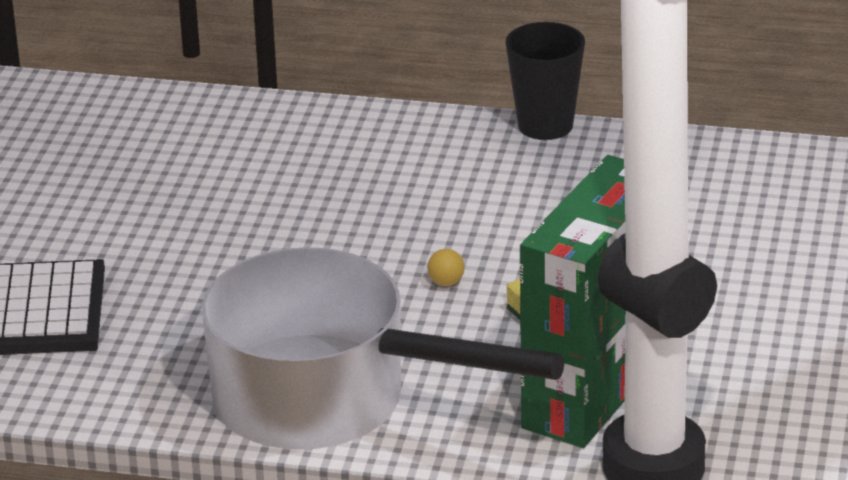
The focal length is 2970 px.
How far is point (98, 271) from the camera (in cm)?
273.2
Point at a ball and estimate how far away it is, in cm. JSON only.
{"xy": [445, 267], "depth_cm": 270.0}
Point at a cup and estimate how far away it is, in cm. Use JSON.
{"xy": [545, 77], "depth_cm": 287.8}
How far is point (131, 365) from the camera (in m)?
2.632
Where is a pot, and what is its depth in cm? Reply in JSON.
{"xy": [319, 322], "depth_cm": 264.8}
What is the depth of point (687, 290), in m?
2.353
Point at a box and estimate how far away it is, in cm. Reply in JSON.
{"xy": [574, 310], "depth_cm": 244.0}
